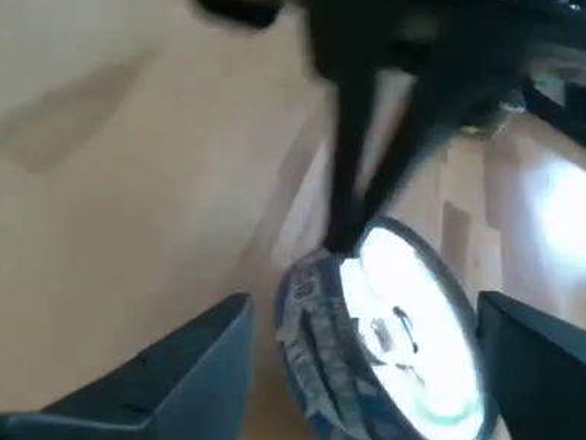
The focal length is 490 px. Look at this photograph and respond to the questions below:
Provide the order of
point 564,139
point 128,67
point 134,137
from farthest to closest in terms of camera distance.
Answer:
point 564,139, point 128,67, point 134,137

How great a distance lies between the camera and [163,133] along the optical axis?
24.0 centimetres

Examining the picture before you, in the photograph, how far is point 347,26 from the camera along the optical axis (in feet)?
0.477

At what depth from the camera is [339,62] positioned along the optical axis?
0.148 metres

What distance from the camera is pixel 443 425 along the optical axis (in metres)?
0.135

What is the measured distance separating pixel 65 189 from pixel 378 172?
12.6 cm

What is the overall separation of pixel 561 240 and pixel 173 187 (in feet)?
0.904

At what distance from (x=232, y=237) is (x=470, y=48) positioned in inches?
4.90

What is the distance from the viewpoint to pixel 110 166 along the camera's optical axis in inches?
8.43

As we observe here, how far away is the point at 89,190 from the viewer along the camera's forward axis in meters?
0.202

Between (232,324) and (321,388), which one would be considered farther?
(321,388)

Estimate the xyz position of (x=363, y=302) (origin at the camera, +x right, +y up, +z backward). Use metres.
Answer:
(0.021, -0.025, -0.146)

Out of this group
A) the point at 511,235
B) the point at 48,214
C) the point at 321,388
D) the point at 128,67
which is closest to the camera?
the point at 321,388

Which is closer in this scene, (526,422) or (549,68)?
(526,422)

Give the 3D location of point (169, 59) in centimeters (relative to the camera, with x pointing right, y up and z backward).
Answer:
(-6.8, 8.9, -27.9)

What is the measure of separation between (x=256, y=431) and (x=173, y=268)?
6.9 cm

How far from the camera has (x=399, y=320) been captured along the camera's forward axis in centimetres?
15.2

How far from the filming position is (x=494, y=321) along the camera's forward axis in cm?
9.2

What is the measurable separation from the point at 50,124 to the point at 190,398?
0.183 m

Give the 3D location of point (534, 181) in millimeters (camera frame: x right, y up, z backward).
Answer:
(194, 31, -381)

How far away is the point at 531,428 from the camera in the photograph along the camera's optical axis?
0.080 m

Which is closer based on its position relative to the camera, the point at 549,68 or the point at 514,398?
the point at 514,398

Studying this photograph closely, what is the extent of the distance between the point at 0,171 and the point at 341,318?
0.142 meters
